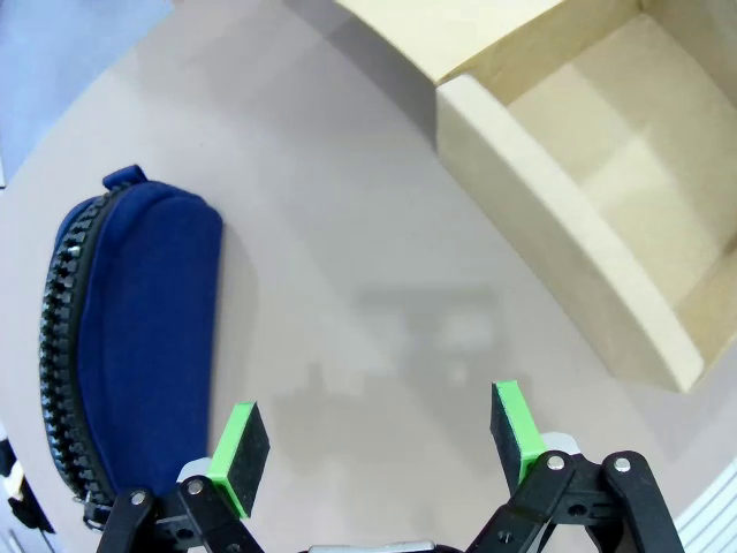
Let me check the distance from pixel x=346, y=46 to pixel x=609, y=219.
A: 22.1 cm
B: 45.9 cm
A
Let me check the distance from pixel x=241, y=97 to pixel x=418, y=493.
A: 59.5 cm
B: 30.2 cm
B
Let me check the distance from pixel x=416, y=408 to pixel x=324, y=462.
A: 6.9 cm
B: 12.2 cm
A
